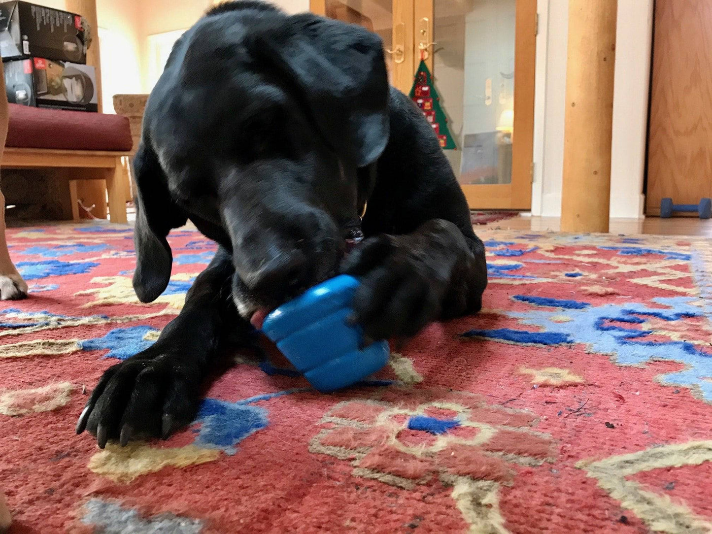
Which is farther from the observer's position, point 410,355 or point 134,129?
point 134,129

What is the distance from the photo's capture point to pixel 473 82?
4.76 m

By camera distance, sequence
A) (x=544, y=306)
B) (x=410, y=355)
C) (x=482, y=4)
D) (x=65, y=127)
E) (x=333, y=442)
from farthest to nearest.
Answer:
(x=482, y=4)
(x=65, y=127)
(x=544, y=306)
(x=410, y=355)
(x=333, y=442)

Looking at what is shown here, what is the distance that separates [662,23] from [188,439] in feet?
15.1

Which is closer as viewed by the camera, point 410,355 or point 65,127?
point 410,355

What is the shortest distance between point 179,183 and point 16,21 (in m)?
4.03

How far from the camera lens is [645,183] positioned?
13.8ft

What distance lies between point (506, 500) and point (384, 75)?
0.65 meters

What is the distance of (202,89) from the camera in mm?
765

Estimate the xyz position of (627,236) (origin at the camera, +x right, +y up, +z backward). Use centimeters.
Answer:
(126, 14, -256)

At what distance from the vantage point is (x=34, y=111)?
11.9 feet

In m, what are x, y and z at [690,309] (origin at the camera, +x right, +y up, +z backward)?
(0.66, -0.08, -1.09)

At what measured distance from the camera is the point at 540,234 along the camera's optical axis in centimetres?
268

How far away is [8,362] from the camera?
0.87m

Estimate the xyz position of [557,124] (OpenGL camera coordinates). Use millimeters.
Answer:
(1555, 1099, -4258)

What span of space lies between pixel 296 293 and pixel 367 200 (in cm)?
39

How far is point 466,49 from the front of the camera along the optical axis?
4.73 m

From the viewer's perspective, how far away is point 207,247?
2.45 meters

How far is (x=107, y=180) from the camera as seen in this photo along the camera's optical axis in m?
4.23

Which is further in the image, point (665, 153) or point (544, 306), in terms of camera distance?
point (665, 153)

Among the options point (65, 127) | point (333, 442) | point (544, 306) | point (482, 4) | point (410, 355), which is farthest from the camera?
point (482, 4)

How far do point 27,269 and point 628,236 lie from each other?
8.16 feet

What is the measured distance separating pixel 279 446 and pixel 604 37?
2597mm
